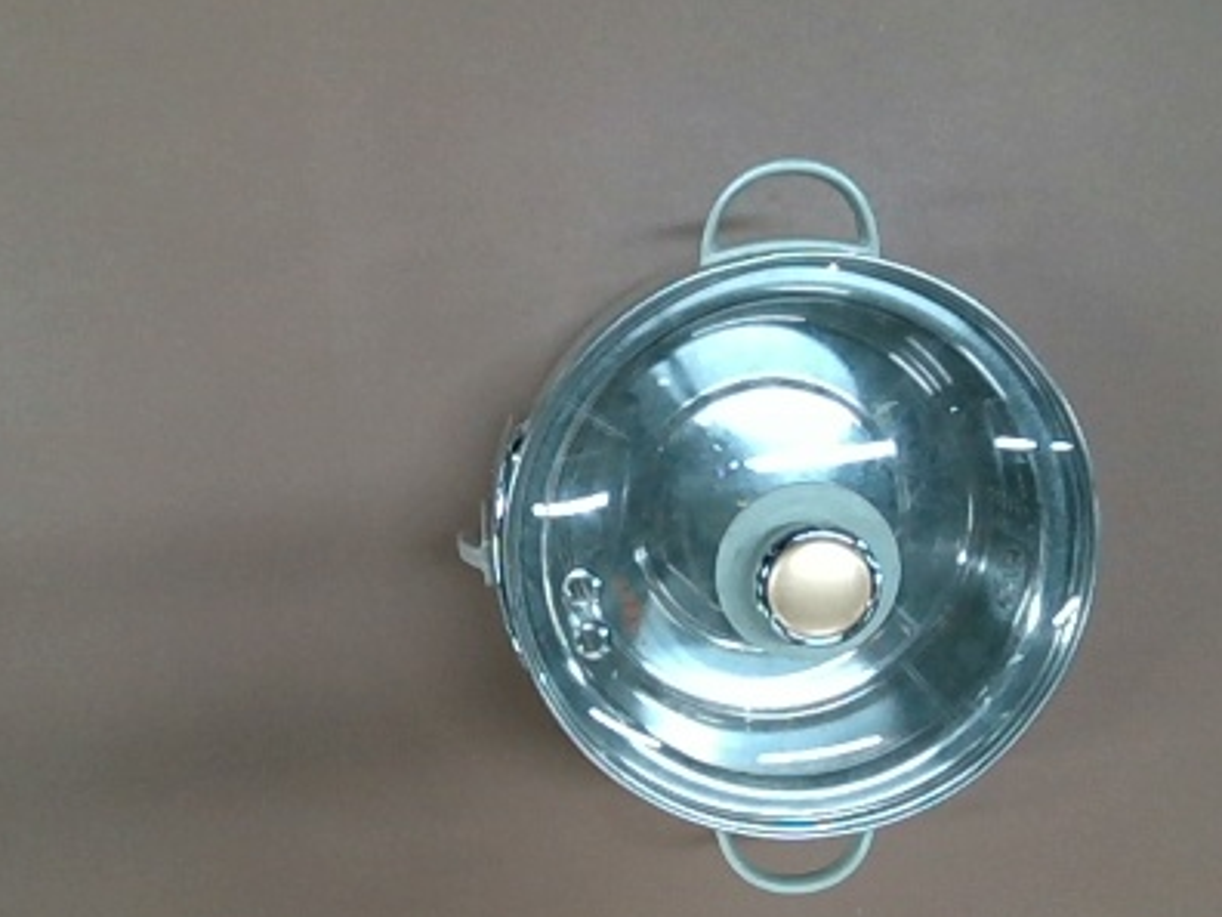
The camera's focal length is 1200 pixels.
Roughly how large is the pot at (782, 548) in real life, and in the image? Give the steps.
Physical span ≈ 24.2 cm
Edge pixels: (594, 757), (1003, 324)
Span in pixels = √((1003 − 594)² + (757 − 324)²) = 596 px
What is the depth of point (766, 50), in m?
0.568
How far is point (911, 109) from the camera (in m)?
0.572
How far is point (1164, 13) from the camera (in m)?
0.562
